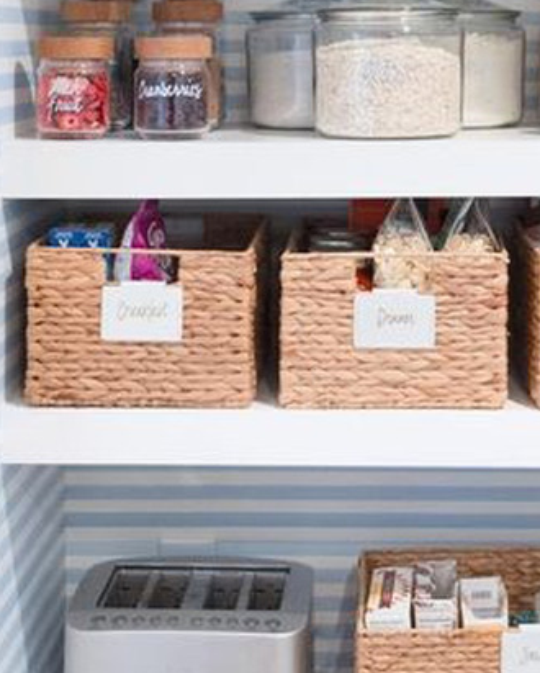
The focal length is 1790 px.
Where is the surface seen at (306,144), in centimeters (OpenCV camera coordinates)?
(4, -21, 194)

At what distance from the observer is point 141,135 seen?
6.51 ft

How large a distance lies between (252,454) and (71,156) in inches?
14.8

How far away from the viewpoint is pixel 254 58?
2.12 meters

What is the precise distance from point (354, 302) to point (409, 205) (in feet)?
0.48

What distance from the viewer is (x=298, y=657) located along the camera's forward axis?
2.02 m

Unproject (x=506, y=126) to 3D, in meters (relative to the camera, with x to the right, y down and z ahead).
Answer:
(0.28, -0.25, 2.08)

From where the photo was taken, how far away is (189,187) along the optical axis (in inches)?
76.3

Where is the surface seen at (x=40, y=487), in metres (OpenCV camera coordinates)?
(-0.28, 0.18, 2.21)

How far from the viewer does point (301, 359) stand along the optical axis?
1952mm

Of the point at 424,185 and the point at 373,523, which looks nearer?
the point at 424,185

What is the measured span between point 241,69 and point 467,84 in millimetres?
353

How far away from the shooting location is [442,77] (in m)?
1.95

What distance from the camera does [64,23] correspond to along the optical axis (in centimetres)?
214

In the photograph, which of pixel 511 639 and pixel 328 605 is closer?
pixel 511 639

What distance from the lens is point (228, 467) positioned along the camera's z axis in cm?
210

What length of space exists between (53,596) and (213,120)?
68cm

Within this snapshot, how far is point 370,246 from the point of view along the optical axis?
2063 millimetres

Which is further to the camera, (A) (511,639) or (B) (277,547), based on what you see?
(B) (277,547)

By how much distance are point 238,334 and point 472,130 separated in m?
0.38

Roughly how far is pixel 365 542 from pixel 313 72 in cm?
63
